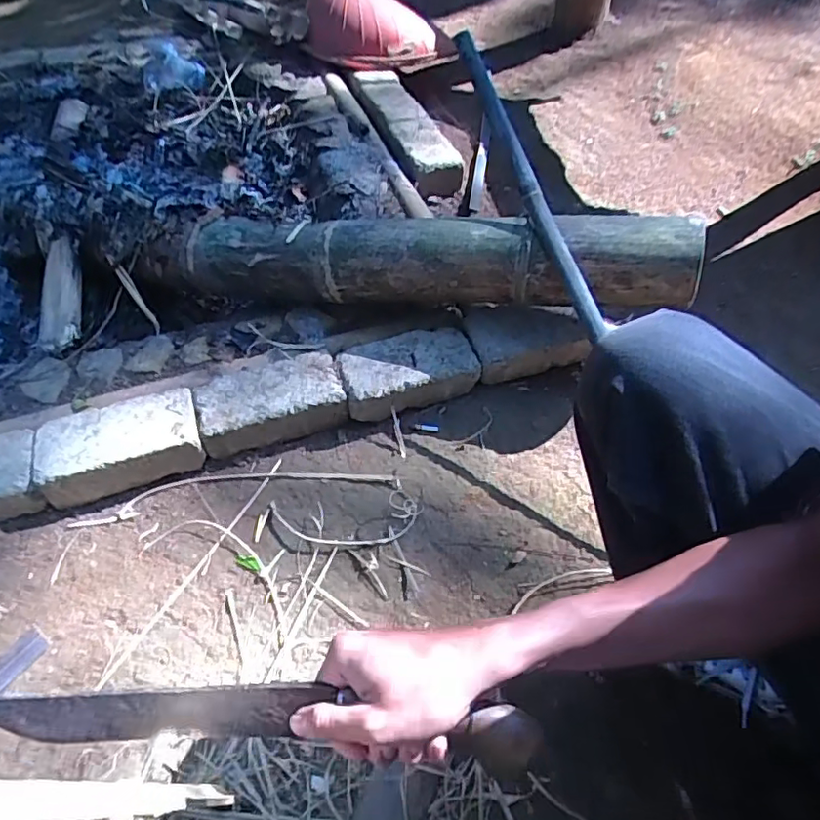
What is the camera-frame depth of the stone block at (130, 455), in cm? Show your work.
Opposite edges: (33, 472), (198, 427)
True size parallel to the image plane ≈ 24.3 cm
Apparent size = sqrt((198 - 33)^2 + (472 - 427)^2) = 171 px
Focal length ≈ 580 px
Depth = focal length * true size / apparent size = 580 * 24.3 / 171 = 82.4 cm
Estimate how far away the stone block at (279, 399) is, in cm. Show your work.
Opposite edges: (198, 423), (342, 385)
True size parallel to the image plane ≈ 22.3 cm
Apparent size = sqrt((342 - 198)^2 + (423 - 385)^2) = 149 px
Depth = focal length * true size / apparent size = 580 * 22.3 / 149 = 86.8 cm
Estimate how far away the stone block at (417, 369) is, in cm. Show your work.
Opposite edges: (345, 390), (475, 354)
True size parallel to the image plane ≈ 21.2 cm
Apparent size = sqrt((475 - 345)^2 + (390 - 354)^2) = 135 px
Depth = focal length * true size / apparent size = 580 * 21.2 / 135 = 91.1 cm
